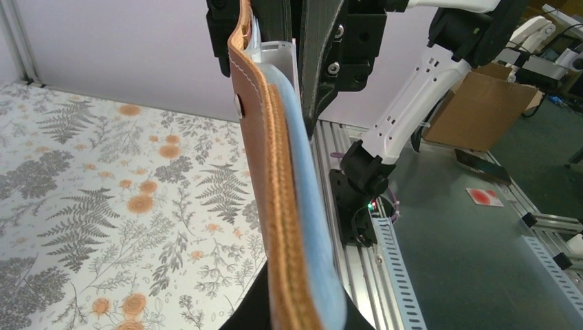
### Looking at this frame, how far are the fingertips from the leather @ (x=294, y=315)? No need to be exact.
The distance from the fingertips to the leather @ (x=294, y=315) is 4cm.

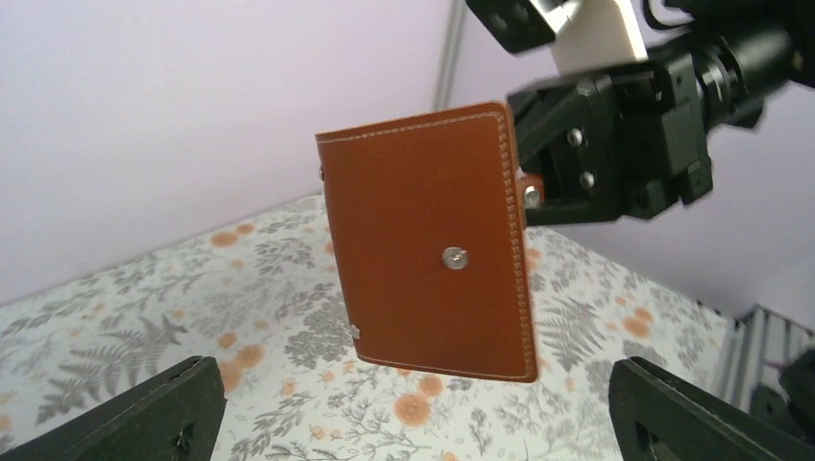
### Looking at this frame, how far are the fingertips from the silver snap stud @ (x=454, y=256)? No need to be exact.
The distance from the fingertips to the silver snap stud @ (x=454, y=256) is 6cm.

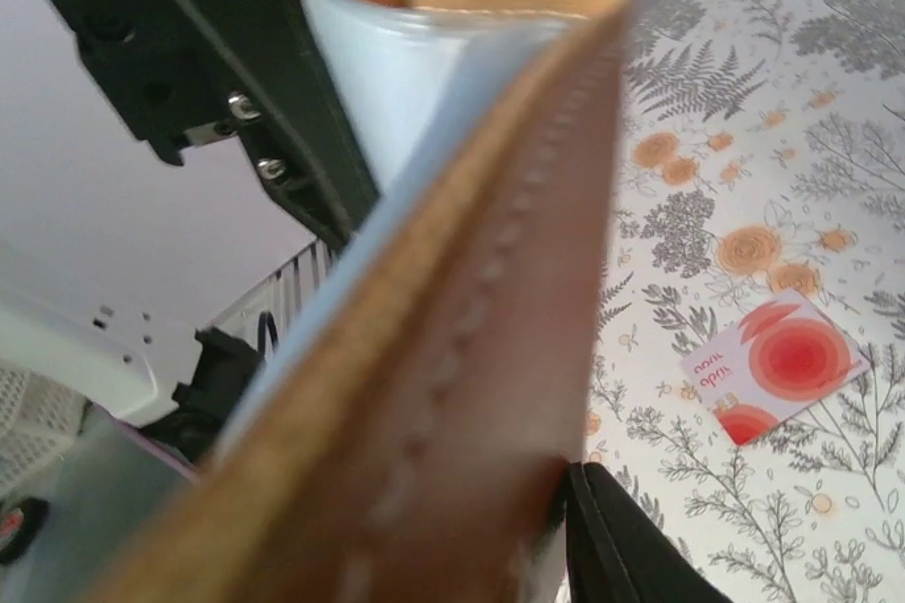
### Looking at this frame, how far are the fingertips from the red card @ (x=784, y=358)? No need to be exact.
The distance from the fingertips to the red card @ (x=784, y=358) is 29cm.

